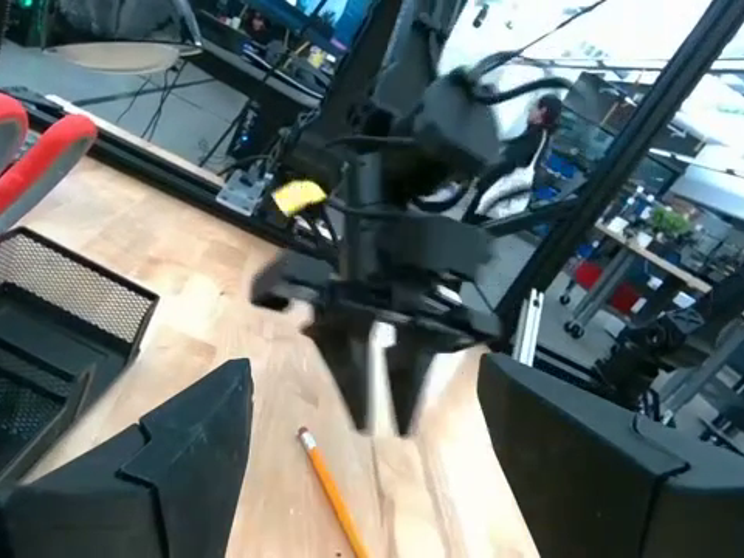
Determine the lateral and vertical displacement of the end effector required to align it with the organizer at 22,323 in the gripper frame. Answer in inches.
7.8 in left and 3.0 in down
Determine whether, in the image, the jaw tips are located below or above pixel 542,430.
above
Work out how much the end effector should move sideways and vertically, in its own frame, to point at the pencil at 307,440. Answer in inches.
0.7 in left and 6.7 in down
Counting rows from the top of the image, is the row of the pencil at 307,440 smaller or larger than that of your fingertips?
larger
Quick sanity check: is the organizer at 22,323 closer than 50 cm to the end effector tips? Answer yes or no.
yes
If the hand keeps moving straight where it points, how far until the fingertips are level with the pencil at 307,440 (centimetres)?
20.0 cm
